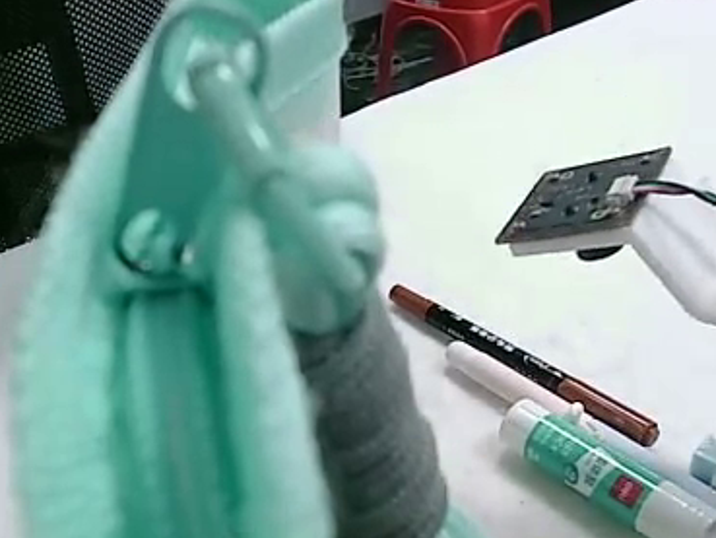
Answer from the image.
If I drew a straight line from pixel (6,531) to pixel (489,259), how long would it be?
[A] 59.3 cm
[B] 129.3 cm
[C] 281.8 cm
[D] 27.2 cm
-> D
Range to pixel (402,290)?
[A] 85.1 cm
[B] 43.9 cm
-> B
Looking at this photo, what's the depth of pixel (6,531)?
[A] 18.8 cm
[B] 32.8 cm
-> B
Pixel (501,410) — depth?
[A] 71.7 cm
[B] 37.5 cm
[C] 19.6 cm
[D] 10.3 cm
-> B
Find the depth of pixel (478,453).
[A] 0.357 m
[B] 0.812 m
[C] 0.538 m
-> A
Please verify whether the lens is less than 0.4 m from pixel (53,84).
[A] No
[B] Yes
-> A
